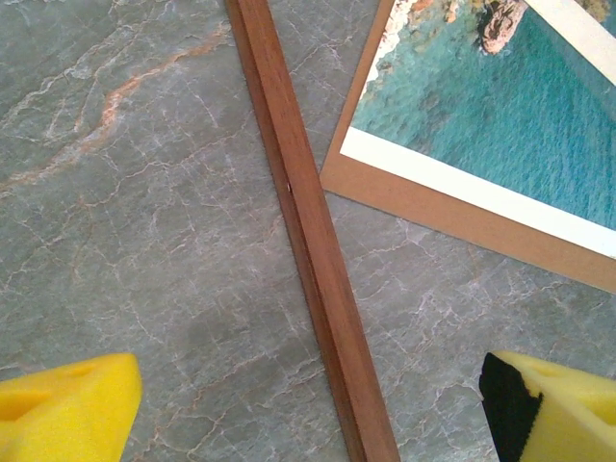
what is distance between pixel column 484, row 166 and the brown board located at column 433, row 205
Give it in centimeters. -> 3.8
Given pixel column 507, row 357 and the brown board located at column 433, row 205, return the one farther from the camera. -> brown board located at column 433, row 205
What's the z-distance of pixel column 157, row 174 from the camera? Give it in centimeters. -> 19.5
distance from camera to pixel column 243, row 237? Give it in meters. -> 0.194
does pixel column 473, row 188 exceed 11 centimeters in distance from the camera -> Yep.
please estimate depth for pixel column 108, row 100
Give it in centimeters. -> 19.9
